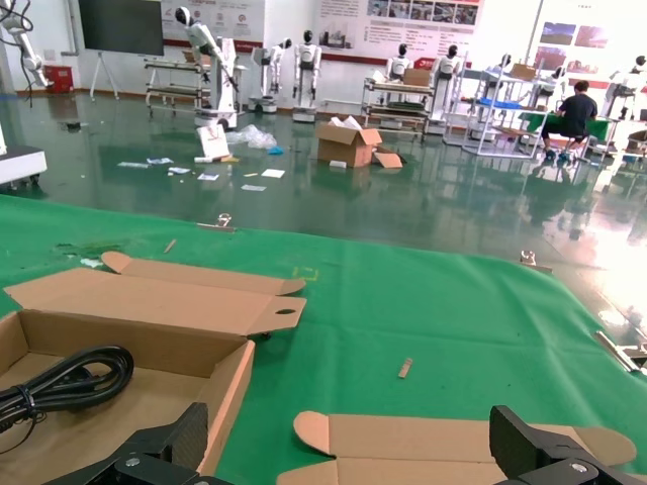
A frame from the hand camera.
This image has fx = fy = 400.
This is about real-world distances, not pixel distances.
Prompt: distance from the spot at pixel x=272, y=124 to the spot at pixel x=203, y=316? Round it. Don't use digits.
Response: five hundred thirty-four centimetres

Prompt: distance from the spot at pixel x=188, y=154 to the spot at pixel x=239, y=102? Round it. Don't use digits.
Response: two hundred fifteen centimetres

Prompt: Report the point-to-point distance between the spot at pixel x=251, y=138 and the spot at pixel x=43, y=132. Round it. Don't use digits.
Response: two hundred eleven centimetres

Prompt: camera to the spot at pixel x=251, y=138 distance pls
Round it. Don't use digits.
Response: four hundred fifty-one centimetres

Prompt: Taking 20 centimetres as the threshold, is the spot at pixel x=203, y=316 beyond it from the camera?
Response: yes

Prompt: distance from camera to the spot at pixel x=188, y=154? Round it. Don't use digits.
Response: three hundred eighty-nine centimetres

